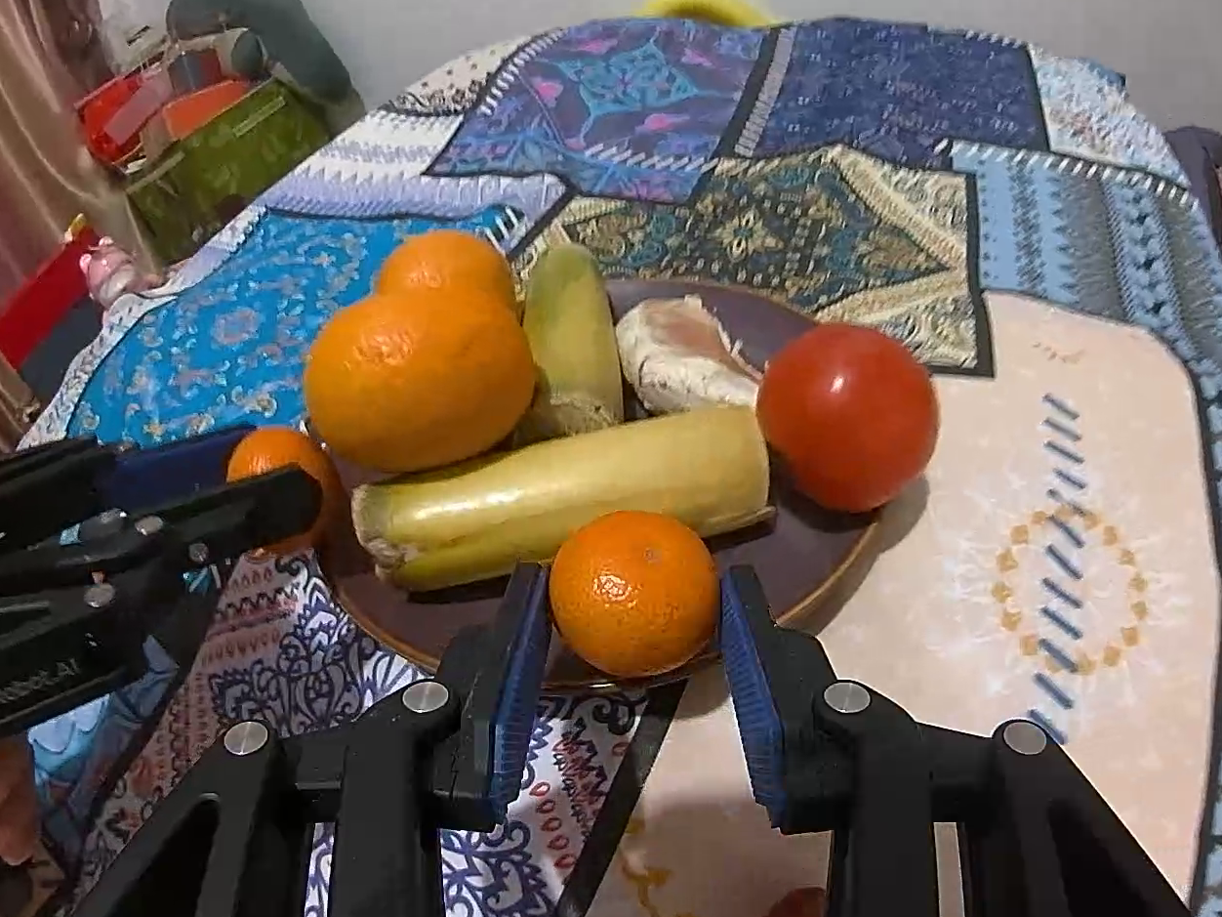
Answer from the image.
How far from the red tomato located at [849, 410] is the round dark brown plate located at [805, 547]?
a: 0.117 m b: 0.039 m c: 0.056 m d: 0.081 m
b: 0.039 m
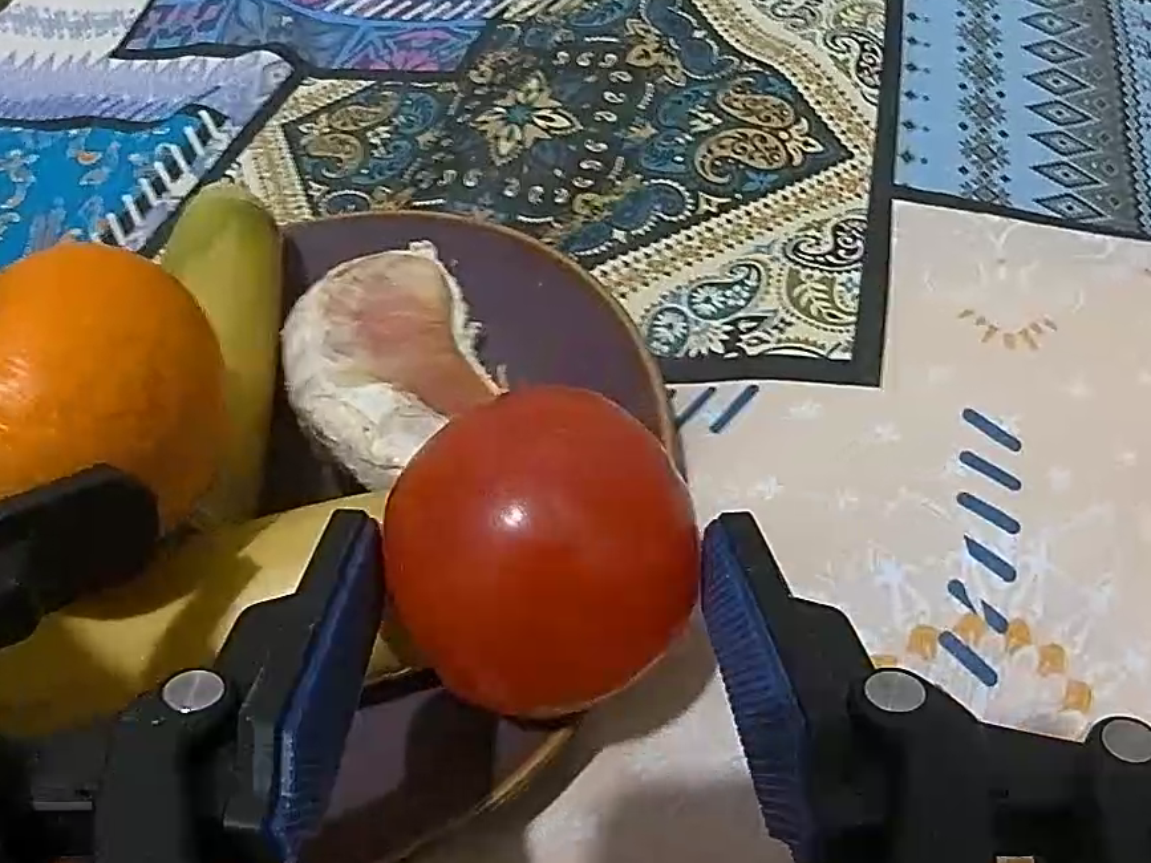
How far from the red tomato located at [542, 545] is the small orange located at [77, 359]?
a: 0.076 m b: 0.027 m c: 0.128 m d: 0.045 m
a: 0.076 m
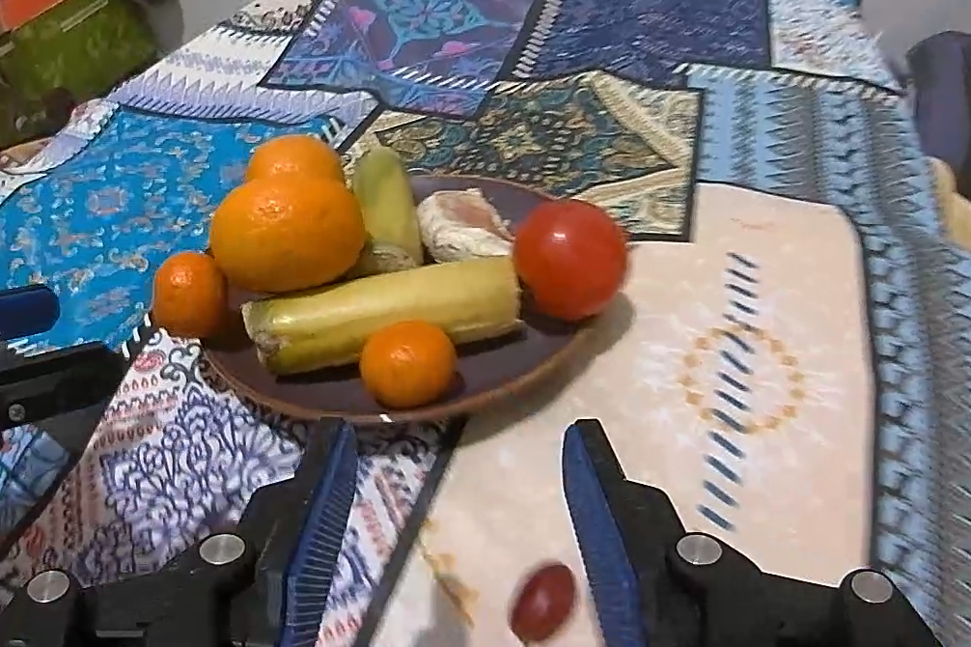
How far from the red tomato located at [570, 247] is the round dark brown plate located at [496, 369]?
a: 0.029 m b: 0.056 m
b: 0.056 m
